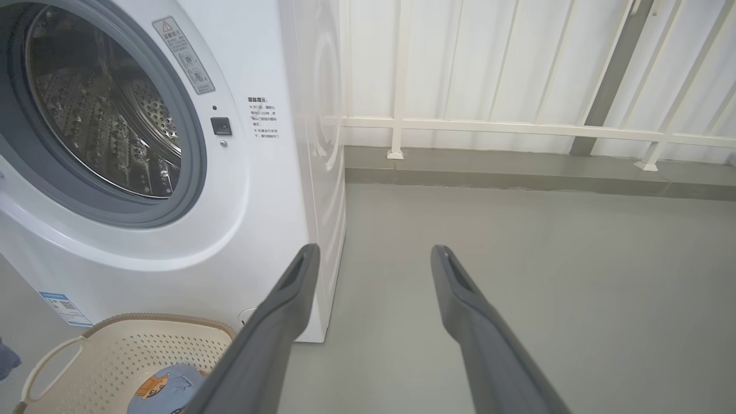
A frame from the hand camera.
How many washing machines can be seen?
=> There is one washing machine.
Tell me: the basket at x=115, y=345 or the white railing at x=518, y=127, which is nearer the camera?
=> The basket
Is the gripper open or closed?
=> The gripper is open.
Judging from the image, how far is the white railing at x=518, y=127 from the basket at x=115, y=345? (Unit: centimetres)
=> 144.7 cm
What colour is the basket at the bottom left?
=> Beige or cream
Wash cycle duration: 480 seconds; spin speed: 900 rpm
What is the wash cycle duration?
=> The wash cycle duration is 480 seconds.
